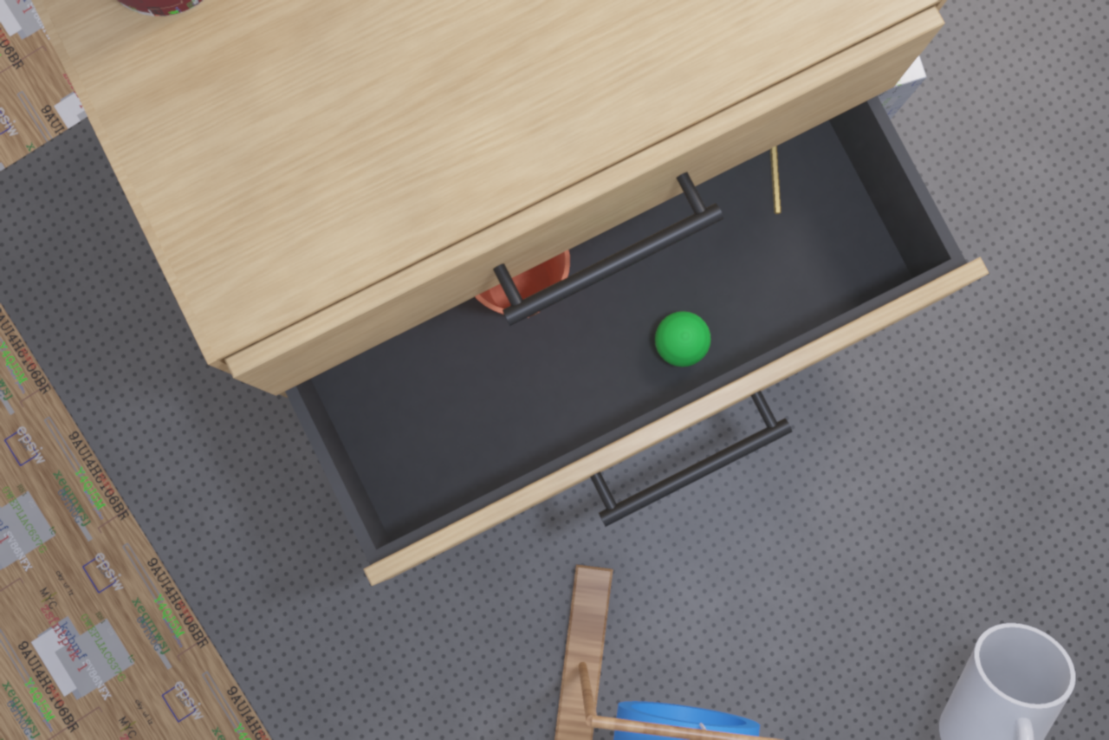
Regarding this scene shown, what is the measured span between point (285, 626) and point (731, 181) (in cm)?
50.8

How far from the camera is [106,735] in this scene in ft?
7.106

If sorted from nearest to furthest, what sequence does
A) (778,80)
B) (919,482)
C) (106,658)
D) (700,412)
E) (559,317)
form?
(778,80), (700,412), (559,317), (919,482), (106,658)

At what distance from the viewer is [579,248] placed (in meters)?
1.126

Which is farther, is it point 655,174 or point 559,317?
point 559,317

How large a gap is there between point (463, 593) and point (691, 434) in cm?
22.8

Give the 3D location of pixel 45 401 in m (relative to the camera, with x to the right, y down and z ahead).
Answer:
(-0.736, 0.046, 2.210)

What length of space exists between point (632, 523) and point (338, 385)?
28.5cm

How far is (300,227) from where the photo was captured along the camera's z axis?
0.848 metres

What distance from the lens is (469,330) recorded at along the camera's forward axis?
1.121 metres

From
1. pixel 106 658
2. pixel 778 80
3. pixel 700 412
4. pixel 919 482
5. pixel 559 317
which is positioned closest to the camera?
pixel 778 80

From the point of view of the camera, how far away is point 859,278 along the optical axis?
1124 millimetres

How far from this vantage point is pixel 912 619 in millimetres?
1248

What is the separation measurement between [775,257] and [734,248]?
31 mm

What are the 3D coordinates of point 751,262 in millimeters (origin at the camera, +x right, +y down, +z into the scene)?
(145, -79, 1125)

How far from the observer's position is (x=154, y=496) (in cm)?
125.8

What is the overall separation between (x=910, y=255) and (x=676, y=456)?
0.270 m

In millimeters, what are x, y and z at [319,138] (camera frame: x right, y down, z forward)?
(-131, -129, 853)

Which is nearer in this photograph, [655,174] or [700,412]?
[655,174]

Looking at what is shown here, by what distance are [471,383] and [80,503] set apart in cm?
125.8

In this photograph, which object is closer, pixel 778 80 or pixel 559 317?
pixel 778 80

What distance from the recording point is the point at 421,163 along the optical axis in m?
0.851

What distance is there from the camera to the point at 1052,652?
3.448 feet
